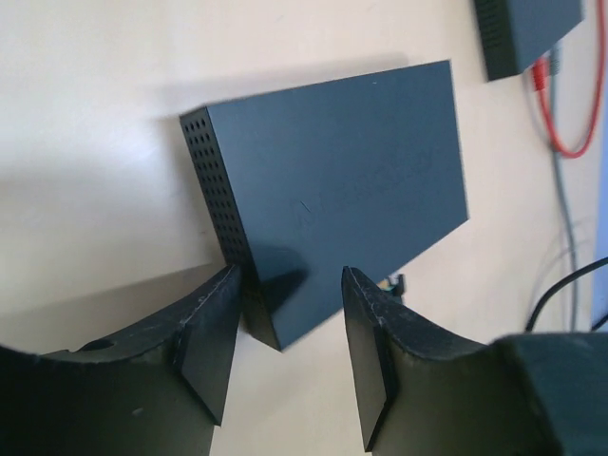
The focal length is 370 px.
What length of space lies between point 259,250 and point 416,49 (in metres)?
0.174

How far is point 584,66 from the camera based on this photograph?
43.4 centimetres

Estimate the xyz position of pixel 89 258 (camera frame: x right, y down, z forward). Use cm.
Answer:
(-7.3, 0.9, 12.5)

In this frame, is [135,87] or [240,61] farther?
[240,61]

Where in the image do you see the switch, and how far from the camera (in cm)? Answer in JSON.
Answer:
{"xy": [332, 190], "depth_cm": 15.7}

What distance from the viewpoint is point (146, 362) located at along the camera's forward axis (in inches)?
2.52

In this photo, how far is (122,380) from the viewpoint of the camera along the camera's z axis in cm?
5.5

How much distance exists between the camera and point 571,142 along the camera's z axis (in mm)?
425

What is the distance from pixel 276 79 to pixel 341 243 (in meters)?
0.079

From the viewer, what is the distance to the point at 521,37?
0.265m

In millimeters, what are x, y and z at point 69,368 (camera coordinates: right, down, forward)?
(-28, 16, 44)

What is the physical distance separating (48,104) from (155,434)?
0.104 metres

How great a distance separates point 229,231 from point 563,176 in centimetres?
42.6

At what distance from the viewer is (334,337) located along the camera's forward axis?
0.669 ft

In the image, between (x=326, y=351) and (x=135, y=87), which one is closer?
(x=135, y=87)

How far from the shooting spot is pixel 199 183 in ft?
0.481

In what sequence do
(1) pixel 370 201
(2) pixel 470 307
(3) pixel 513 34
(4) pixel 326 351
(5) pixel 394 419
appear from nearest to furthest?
1. (5) pixel 394 419
2. (1) pixel 370 201
3. (4) pixel 326 351
4. (3) pixel 513 34
5. (2) pixel 470 307

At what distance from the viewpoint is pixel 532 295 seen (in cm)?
38.7
